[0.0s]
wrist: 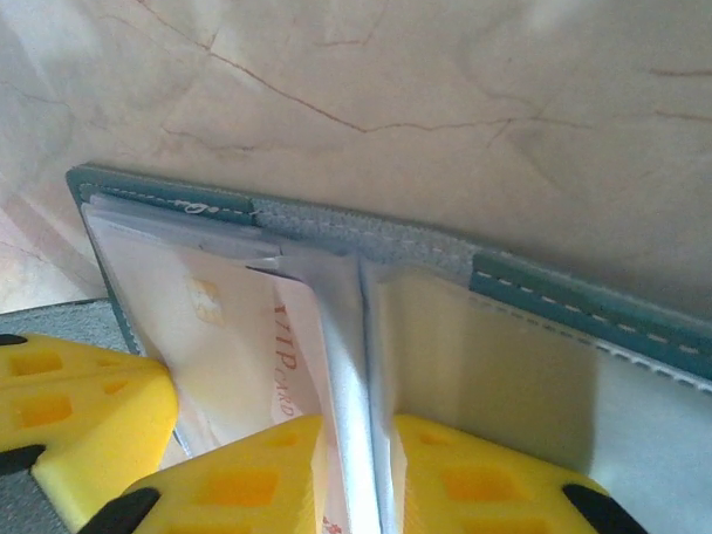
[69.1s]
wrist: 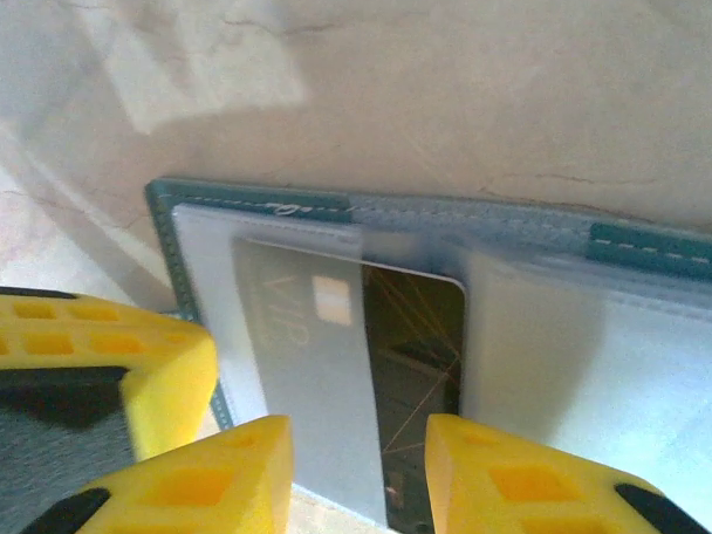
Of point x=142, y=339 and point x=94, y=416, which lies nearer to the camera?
point x=94, y=416
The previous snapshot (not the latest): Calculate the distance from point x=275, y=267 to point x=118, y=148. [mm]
51 mm
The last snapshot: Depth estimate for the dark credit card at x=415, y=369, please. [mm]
95 mm
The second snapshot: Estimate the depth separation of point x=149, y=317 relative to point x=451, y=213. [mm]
34 mm
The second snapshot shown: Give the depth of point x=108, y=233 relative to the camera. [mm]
136 mm
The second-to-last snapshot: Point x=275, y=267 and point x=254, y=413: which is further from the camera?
point x=254, y=413
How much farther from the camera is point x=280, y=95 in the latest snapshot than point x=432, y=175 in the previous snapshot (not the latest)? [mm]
21 mm
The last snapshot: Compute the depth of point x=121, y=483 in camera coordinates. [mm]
65 mm
